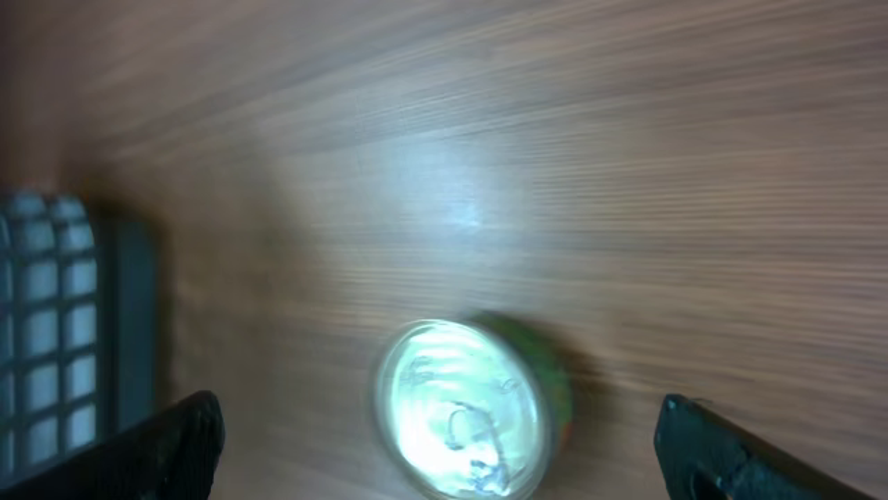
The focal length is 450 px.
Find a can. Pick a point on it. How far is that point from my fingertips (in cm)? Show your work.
Where the fingertips would meet: pixel (438, 413), depth ≈ 9.5 cm
Can: pixel (473, 410), depth ≈ 17.1 cm
Forward = object depth − fingertip depth = 17.1 − 9.5 = 7.6 cm
Right of the fingertips ≈ 1.3 cm
Down from the fingertips ≈ 2.7 cm
Total distance = √(forward² + right² + down²) = √(7.6² + 1.3² + 2.7²) = 8.2 cm
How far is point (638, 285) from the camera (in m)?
0.170
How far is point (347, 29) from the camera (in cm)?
24.4
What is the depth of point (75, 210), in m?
0.326
